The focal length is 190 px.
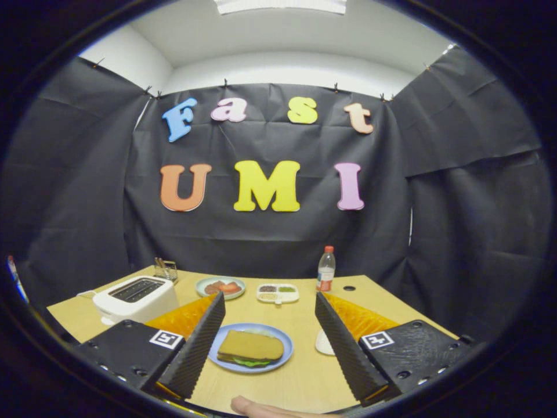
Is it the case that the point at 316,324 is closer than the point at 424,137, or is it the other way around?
the point at 316,324

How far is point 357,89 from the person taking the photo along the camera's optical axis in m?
1.03

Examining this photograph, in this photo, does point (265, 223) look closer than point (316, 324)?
No

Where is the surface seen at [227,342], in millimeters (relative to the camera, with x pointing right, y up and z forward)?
(-121, -362, 319)

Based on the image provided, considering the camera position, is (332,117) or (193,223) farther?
(332,117)

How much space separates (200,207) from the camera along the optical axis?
0.96 m

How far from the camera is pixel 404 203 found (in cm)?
95.4

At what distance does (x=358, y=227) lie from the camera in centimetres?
102.5

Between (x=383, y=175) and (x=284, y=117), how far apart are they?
728 mm

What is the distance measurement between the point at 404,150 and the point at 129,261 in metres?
1.94

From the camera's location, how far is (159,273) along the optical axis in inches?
23.75

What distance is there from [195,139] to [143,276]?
3.099 ft

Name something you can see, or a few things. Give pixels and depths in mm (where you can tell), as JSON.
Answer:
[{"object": "white divided tray", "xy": [278, 292], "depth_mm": 659}, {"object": "leafy greens", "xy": [250, 363]}, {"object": "upright bottle", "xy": [326, 269], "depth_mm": 641}, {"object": "white toaster", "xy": [136, 298], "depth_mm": 250}, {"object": "blue plate", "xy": [281, 355]}]

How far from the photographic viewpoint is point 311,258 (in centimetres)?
99.5

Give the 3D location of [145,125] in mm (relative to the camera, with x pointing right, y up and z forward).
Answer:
(-920, 678, 917)

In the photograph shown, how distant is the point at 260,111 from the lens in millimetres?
1016

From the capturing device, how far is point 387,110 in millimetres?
1000

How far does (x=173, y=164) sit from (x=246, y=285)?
0.88 m
